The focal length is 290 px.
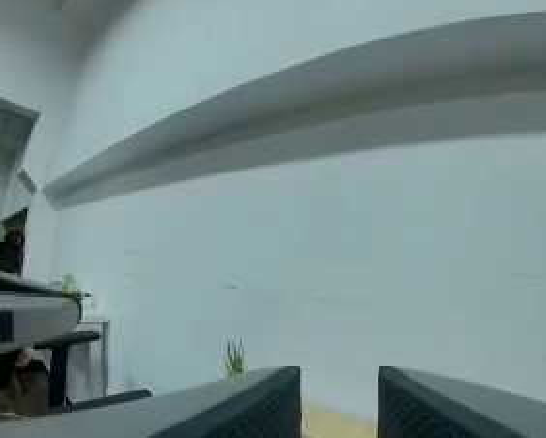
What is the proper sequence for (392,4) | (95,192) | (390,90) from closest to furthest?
(392,4), (390,90), (95,192)

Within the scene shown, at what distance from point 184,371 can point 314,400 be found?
50.2 cm

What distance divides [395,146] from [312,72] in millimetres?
259

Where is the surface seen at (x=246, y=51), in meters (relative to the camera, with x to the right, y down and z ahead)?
(-0.085, -0.457, 0.753)

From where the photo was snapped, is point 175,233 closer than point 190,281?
No

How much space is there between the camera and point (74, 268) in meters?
1.811

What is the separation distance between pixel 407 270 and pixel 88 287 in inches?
67.71

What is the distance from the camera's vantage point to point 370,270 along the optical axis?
585mm

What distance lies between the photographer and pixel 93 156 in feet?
4.627

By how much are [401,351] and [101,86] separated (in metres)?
2.088

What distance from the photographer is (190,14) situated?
1.091m

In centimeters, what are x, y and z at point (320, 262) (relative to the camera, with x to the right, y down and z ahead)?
(10.8, 10.2, 66.7)

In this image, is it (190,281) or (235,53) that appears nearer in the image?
(235,53)

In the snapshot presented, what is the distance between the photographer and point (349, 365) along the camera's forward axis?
1.880 feet

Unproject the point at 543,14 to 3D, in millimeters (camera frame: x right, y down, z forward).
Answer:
(441, -365, 306)

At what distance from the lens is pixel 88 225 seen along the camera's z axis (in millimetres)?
1741

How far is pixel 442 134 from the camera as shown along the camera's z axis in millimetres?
537

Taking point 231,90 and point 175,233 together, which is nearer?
point 231,90

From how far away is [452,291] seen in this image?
1.545ft

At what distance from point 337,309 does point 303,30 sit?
661mm

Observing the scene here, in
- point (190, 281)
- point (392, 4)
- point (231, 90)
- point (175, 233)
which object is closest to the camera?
point (392, 4)

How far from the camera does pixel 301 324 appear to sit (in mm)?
669

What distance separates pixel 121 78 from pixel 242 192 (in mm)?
1132
